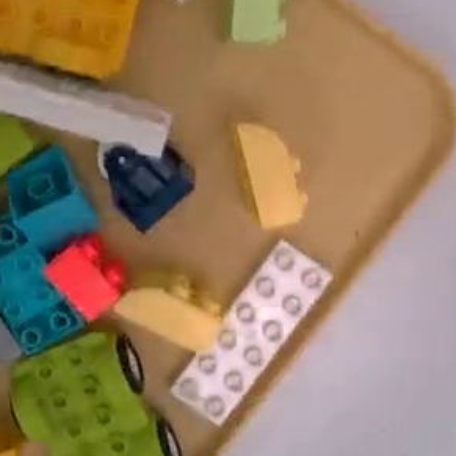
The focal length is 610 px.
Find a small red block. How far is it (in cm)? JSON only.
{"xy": [85, 275], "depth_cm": 28.0}
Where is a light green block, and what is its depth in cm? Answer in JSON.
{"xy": [259, 3], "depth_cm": 26.8}
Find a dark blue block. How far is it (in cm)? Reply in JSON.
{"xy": [146, 184], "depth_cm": 27.2}
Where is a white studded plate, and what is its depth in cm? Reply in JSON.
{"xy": [253, 329], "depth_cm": 30.5}
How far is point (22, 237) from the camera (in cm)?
29.1
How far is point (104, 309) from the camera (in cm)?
31.0
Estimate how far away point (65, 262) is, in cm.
27.9
